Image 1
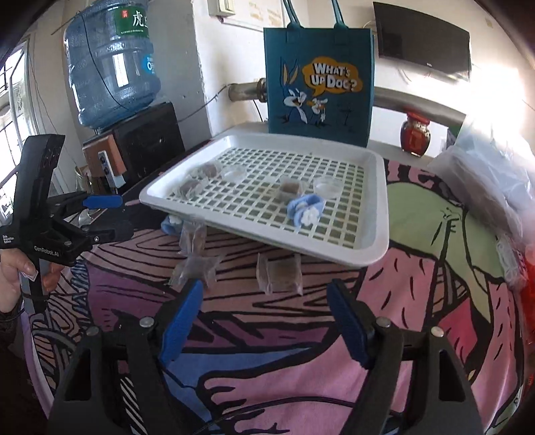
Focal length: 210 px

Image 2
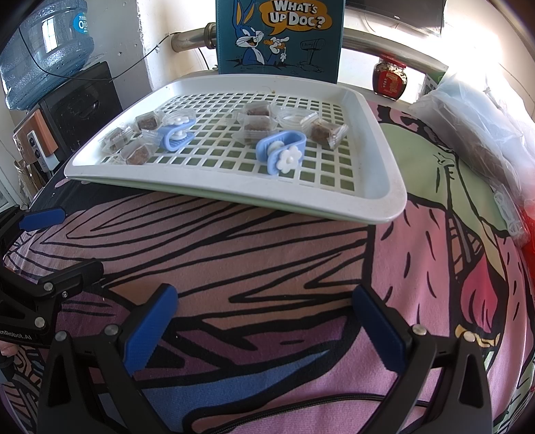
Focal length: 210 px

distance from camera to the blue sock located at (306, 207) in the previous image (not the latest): 8.0 inches
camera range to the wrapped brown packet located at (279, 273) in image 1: 6.6 inches
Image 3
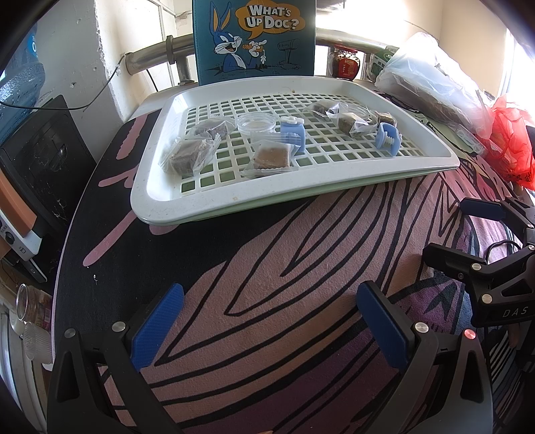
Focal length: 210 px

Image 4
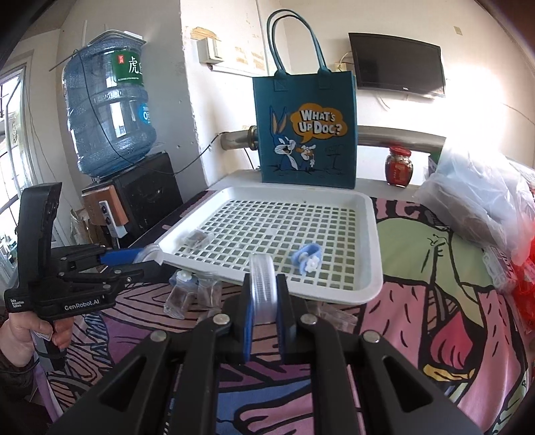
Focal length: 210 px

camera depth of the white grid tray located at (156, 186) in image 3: 4.9 inches
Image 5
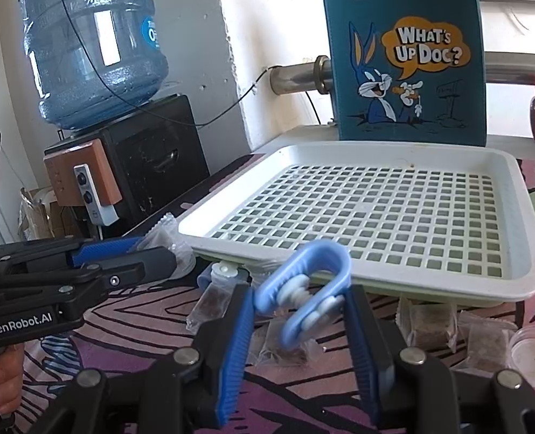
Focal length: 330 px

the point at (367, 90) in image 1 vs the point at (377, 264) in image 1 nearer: The point at (377, 264) in image 1
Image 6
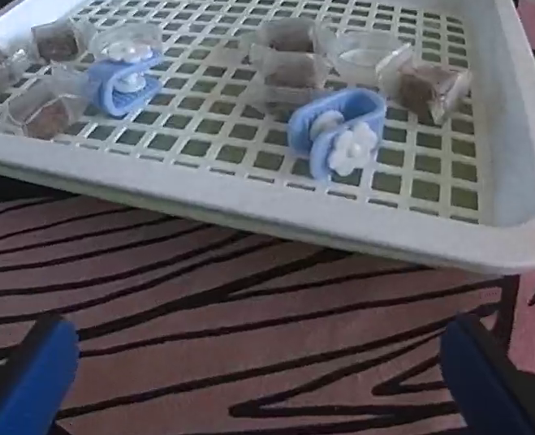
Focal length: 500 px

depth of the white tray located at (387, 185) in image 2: 4.6 inches
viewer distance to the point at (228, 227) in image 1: 7.3 inches
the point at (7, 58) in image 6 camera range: 9.0 inches
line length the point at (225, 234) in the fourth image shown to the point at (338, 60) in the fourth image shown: 61.5 inches
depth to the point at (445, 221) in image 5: 10.3 inches
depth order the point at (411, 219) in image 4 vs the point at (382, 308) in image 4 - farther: The point at (411, 219) in image 4
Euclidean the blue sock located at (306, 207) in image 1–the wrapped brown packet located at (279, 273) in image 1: 2.9 inches
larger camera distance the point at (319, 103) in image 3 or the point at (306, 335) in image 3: The point at (319, 103) in image 3
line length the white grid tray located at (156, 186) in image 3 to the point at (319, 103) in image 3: 7.9 inches
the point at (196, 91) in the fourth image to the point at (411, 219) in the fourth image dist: 24.9 inches
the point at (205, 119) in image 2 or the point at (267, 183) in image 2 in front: The point at (267, 183) in image 2
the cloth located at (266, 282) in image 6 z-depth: 6.8 inches
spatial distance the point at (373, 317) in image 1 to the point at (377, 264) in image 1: 4.9 inches
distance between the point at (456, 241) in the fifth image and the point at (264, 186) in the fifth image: 9.6 inches
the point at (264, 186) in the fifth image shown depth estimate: 16.3 inches
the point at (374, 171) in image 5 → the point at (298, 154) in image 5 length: 4.6 inches
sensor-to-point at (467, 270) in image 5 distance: 8.0 inches
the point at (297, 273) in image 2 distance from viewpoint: 4.7 inches
